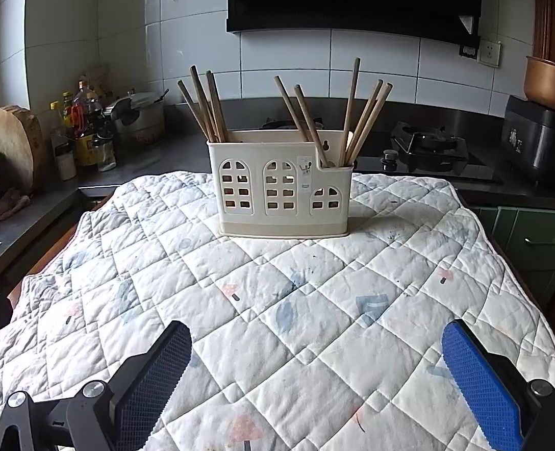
What's the distance from my viewpoint to the spot at (223,200) in cm? Number only. 44.8
Pick the nearer of the spot at (478,326) and the spot at (218,130). spot at (478,326)
Depth reading at the spot at (316,237) in cm? Number only. 45.6
Of the spot at (332,15) and the spot at (206,220), which has the smaller depth? spot at (206,220)
Quick one: depth of the spot at (241,362) in cm? Number only. 27.6
